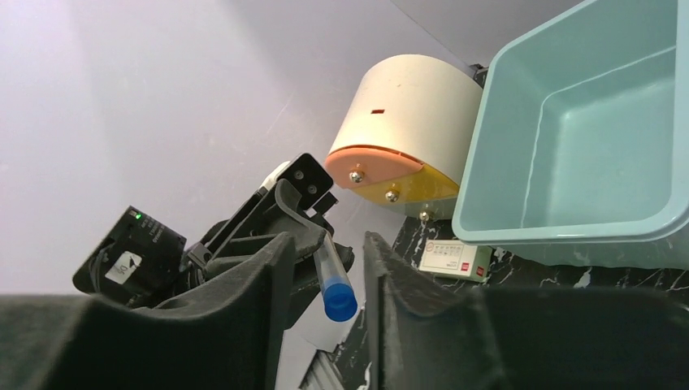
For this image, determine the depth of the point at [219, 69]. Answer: Around 63.1 cm
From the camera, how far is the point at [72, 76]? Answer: Around 55.5 cm
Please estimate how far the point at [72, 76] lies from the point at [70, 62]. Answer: Around 2.1 cm
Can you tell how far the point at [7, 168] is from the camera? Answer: Around 54.3 cm
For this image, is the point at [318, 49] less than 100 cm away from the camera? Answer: Yes
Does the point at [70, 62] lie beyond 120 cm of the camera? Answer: No
